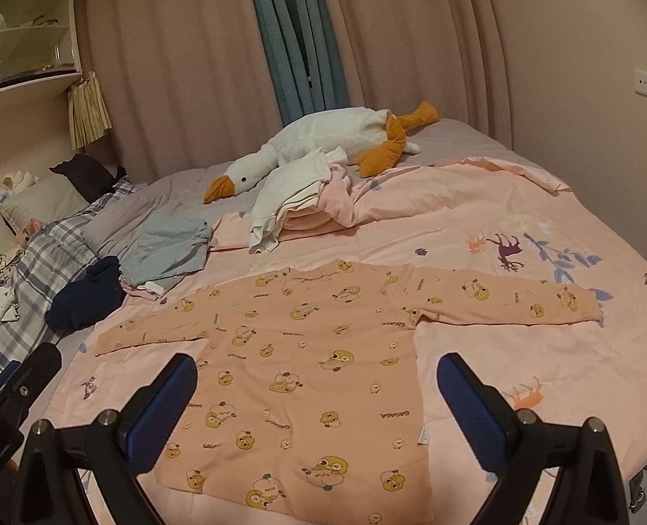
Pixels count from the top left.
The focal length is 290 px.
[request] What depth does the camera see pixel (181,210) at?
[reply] 0.997 meters
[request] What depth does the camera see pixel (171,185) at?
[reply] 1.330 meters
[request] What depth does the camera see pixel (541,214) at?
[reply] 0.552 meters
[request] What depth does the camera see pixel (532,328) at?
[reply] 0.344 meters
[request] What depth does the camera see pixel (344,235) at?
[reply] 0.687 meters
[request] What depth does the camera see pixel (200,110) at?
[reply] 1.327 meters
